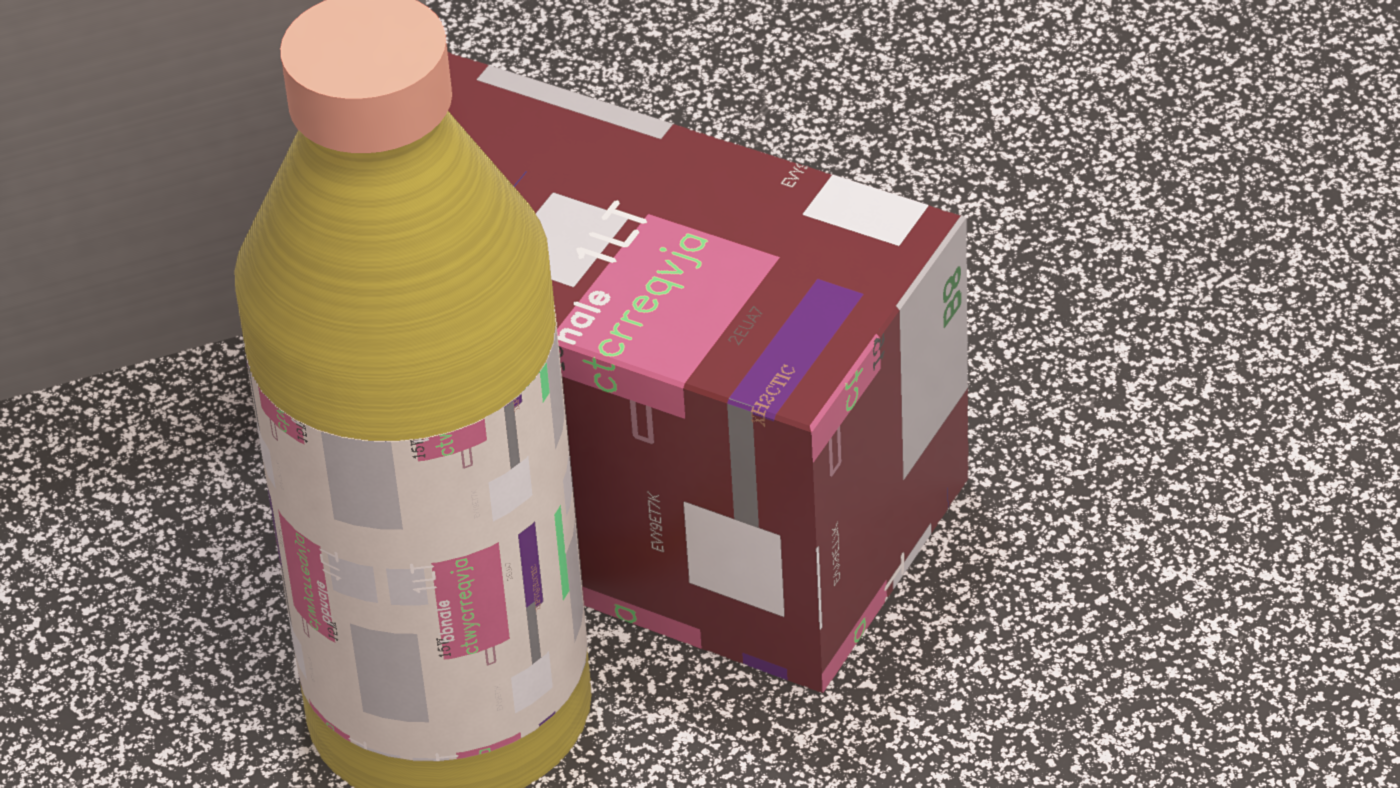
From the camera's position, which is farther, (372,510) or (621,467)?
(621,467)

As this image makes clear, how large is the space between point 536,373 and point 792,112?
0.229 metres

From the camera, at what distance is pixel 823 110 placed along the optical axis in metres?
1.064

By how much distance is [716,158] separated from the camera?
0.935 meters

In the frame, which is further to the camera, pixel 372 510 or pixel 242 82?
pixel 242 82

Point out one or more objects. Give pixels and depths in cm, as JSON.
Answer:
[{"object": "bottle", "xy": [412, 421], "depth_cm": 83.7}]

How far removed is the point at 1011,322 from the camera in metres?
1.009

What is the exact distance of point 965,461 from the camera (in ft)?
3.175

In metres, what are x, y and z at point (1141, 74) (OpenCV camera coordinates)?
(0.105, -0.076, 1.068)

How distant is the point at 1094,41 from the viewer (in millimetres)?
1077

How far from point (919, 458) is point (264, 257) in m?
0.170

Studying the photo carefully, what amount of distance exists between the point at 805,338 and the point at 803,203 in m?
0.040

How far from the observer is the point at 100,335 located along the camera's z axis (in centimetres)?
100.4

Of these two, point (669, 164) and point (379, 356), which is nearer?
point (379, 356)

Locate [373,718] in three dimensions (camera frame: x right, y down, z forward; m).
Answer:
(-0.065, 0.065, 0.899)

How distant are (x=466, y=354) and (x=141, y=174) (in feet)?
0.562

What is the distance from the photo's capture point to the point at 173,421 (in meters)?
0.999

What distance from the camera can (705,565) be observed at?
922mm
